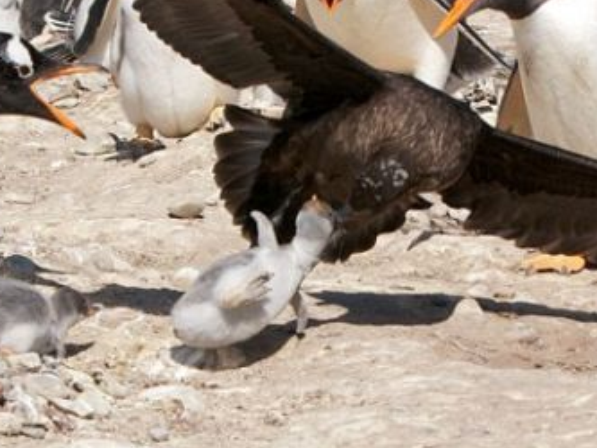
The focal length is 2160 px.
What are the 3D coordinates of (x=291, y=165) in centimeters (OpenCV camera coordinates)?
(-2, -17, 642)

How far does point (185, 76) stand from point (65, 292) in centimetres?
312

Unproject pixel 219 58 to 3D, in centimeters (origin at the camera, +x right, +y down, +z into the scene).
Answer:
(-23, -49, 633)

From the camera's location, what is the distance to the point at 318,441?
220 inches

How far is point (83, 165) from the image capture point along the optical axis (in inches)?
367

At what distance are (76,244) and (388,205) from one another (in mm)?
1615

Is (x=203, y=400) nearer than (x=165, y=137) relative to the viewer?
Yes

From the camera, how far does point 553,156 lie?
6482mm

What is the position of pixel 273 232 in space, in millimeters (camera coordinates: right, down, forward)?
(-74, 24, 6346)

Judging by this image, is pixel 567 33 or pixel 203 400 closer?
pixel 203 400

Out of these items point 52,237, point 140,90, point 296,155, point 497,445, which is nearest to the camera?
point 497,445

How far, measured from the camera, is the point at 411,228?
817cm

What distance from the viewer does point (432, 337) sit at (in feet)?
21.3

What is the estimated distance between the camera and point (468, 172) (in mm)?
6752

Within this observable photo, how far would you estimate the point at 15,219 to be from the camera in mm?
8179

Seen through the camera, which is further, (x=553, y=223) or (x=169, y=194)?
(x=169, y=194)

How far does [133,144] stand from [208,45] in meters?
3.17

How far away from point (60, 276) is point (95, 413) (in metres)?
1.45

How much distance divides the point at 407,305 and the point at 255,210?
0.75 m

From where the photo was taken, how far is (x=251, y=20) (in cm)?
616

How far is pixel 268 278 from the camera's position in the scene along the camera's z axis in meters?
6.08

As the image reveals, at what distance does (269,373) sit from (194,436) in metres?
0.58

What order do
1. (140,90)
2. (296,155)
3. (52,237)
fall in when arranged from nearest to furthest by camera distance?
1. (296,155)
2. (52,237)
3. (140,90)
